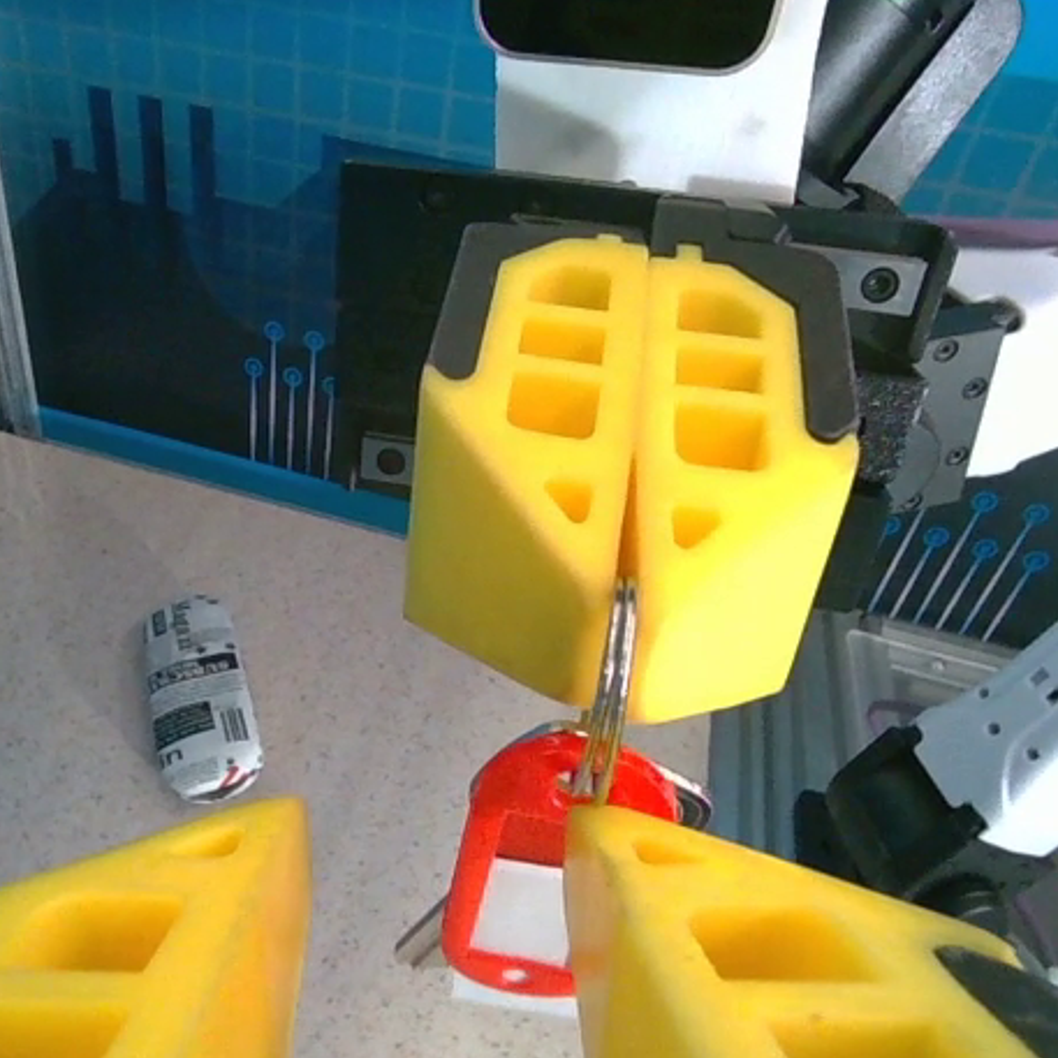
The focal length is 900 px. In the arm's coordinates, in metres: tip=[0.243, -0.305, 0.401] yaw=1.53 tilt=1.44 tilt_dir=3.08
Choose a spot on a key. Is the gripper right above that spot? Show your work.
Key: at (607, 718)
Where the gripper would land: below the picture
Error right in the picture ~ 0.014 m
Error up in the picture ~ 0.003 m
Picture right, in the arm's axes = (cos(yaw), sin(yaw)) = (cos(1.53), sin(1.53)) = (0.041, 0.999)
Picture up, in the arm's axes = (-sin(yaw), cos(yaw)) = (-0.999, 0.041)
Move = error right * picture right + error up * picture up = 0.014 * (0.041, 0.999) + 0.003 * (-0.999, 0.041) = (-0.002, 0.014) m
Goal = tip + move = (0.243, -0.305) + (-0.002, 0.014) = (0.241, -0.291) m
Length of the move = sqrt((-0.002)**2 + 0.014**2) = 0.014 m
Lined up (within 0.02 m)? 0.014 < 0.02, so yes
